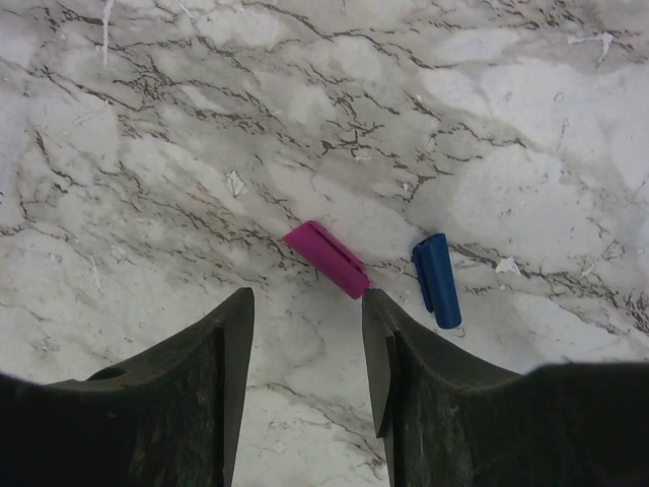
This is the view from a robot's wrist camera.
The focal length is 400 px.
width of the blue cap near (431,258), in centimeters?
1.4cm
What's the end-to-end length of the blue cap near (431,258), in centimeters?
4.1cm
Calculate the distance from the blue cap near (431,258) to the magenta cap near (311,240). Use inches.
2.0in
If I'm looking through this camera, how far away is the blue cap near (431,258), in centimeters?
16.4cm
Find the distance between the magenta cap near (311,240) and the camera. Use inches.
6.6in
